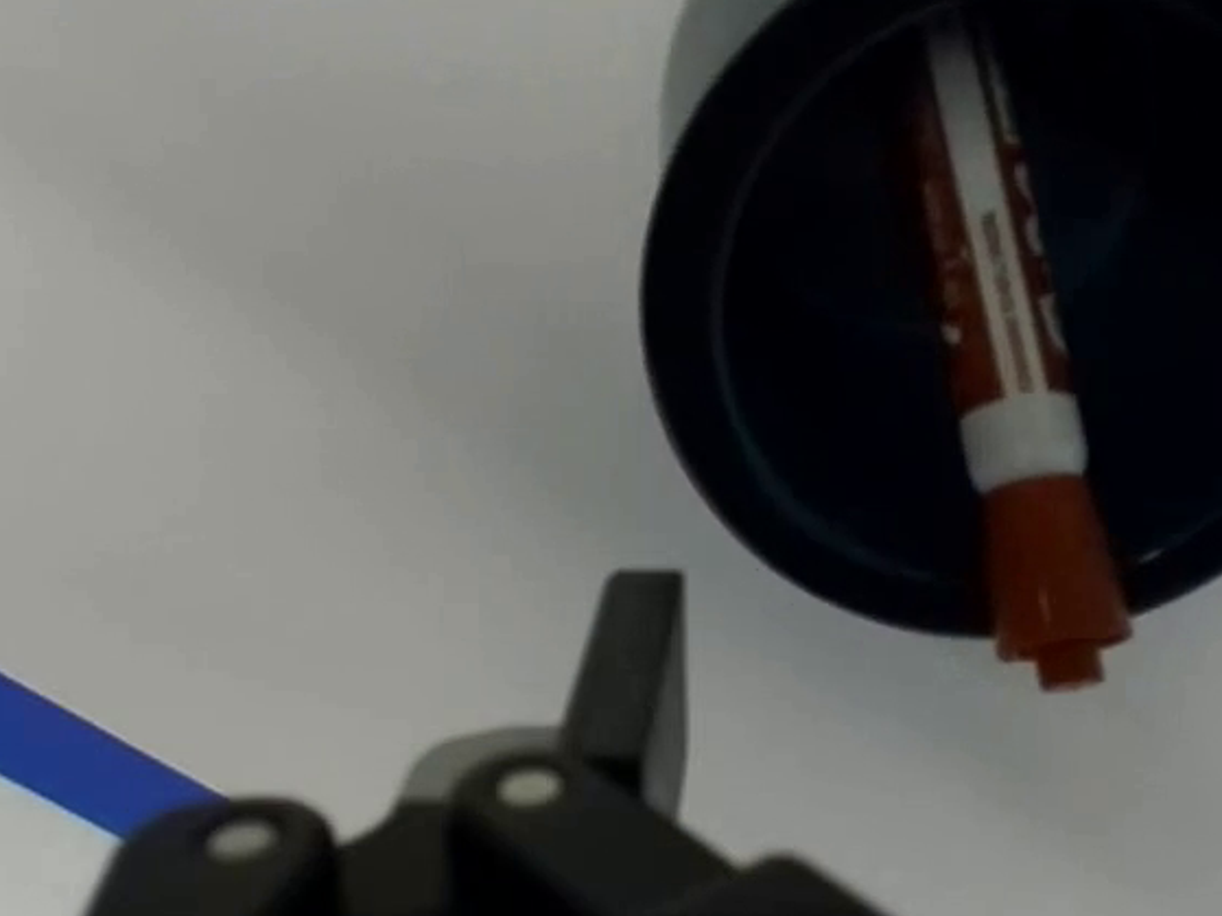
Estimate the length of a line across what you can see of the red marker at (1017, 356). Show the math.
Real span ≈ 1.6 cm
Edge pixels: (951, 372), (1062, 347)
Apparent span = sqrt((1062 - 951)^2 + (372 - 347)^2) = 114 px
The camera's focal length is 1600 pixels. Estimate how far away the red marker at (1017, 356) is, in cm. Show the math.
Depth = focal length * real span / apparent span = 1600 * 1.6 / 114 = 22.5 cm
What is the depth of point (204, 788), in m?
0.345
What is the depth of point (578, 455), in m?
0.313
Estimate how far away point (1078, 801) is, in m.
0.369
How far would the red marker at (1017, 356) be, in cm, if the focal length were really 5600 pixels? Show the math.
Depth = focal length * real span / apparent span = 5600 * 1.6 / 114 = 78.6 cm
